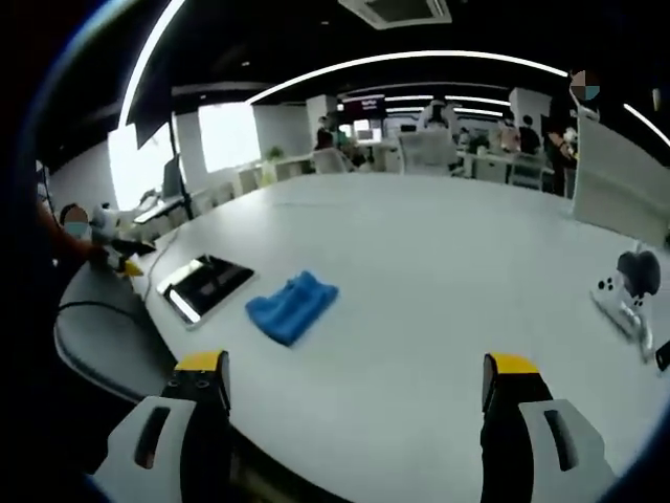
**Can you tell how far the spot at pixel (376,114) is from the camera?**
Somewhere near 268.2 centimetres.

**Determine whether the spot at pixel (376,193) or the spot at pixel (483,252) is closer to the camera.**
the spot at pixel (483,252)

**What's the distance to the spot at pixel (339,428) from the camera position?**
Roughly 14.9 centimetres from the viewpoint.

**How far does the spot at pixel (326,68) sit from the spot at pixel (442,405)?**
approx 561.9 centimetres

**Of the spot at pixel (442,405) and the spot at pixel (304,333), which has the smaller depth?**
Going with the spot at pixel (442,405).

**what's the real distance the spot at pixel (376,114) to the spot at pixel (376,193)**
That's roughly 264.9 centimetres.

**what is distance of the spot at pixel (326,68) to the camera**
Looks like 365.1 centimetres.

